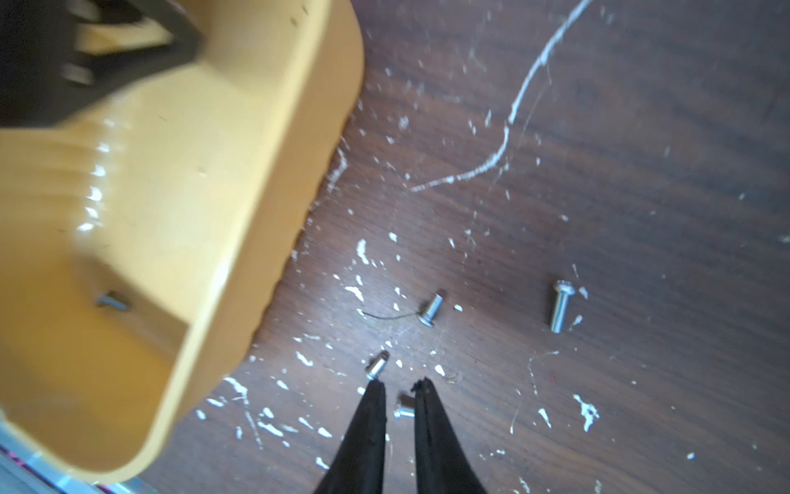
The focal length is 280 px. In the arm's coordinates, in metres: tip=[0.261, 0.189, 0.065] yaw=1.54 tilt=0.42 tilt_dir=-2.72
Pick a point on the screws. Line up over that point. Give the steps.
Screws: pixel (432, 308)
Spot straight below the gripper: (416, 331)
Error right in the image ≈ 0.009 m
Error up in the image ≈ 0.013 m
Image right, in the arm's axes = (cos(yaw), sin(yaw)) = (cos(1.54), sin(1.54)) = (0.031, 1.000)
Image up, in the arm's axes = (-sin(yaw), cos(yaw)) = (-1.000, 0.031)
Move = error right × image right + error up × image up = 0.009 × (0.031, 1.000) + 0.013 × (-1.000, 0.031) = (-0.013, 0.009) m
New position = tip + move = (0.261, 0.189) + (-0.013, 0.009) = (0.248, 0.198) m
Length of the move = √((-0.013)² + 0.009²) = 0.016 m
Lined up already (within 0.02 m)? 0.016 < 0.02, so yes
